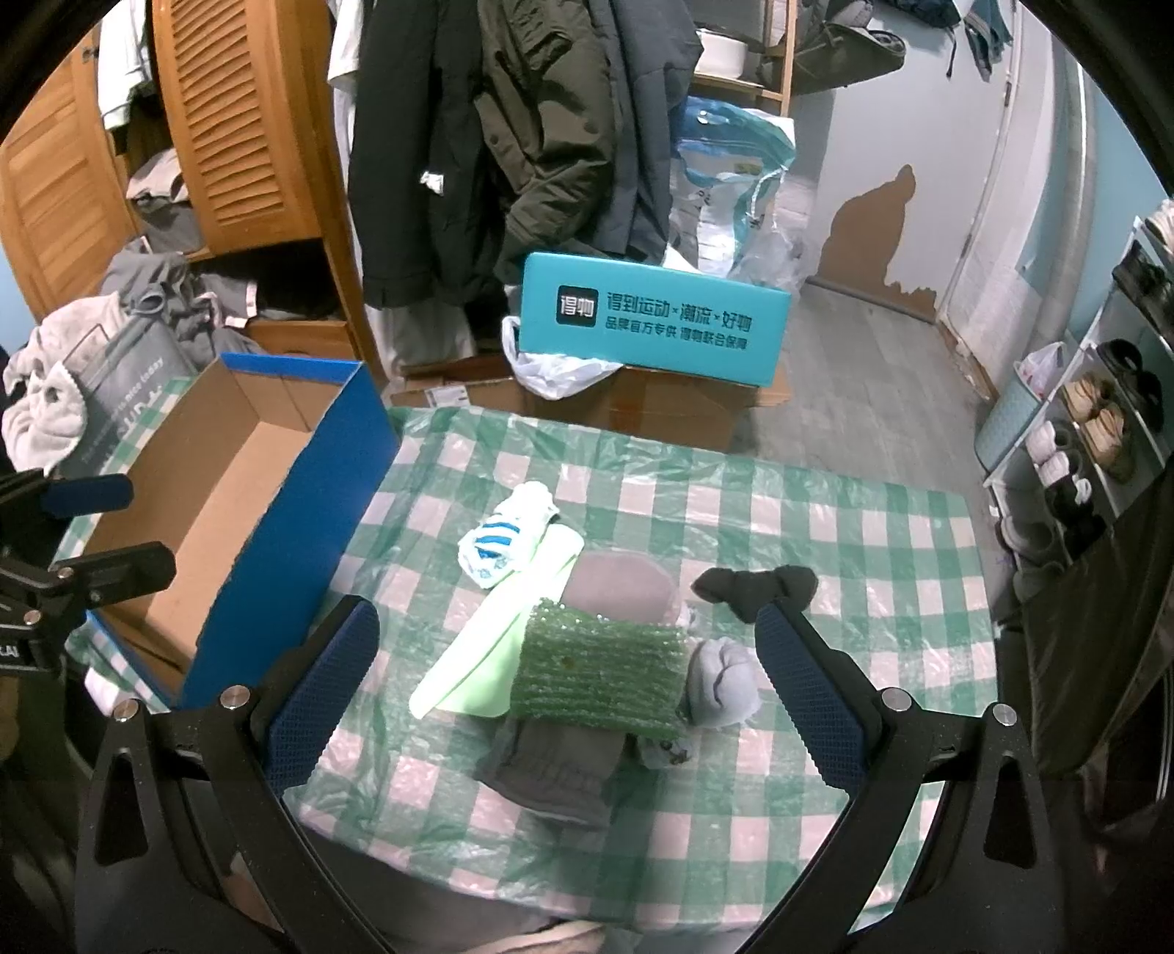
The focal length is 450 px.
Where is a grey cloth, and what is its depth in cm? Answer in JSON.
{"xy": [624, 580], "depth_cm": 32.0}
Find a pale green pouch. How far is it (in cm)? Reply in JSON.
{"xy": [478, 668], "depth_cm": 30.3}
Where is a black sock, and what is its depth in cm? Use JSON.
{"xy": [756, 584], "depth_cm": 32.3}
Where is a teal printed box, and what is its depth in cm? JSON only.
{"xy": [654, 320], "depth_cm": 53.9}
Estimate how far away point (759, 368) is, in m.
0.553
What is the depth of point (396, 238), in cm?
56.3
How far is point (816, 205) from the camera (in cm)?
117.0
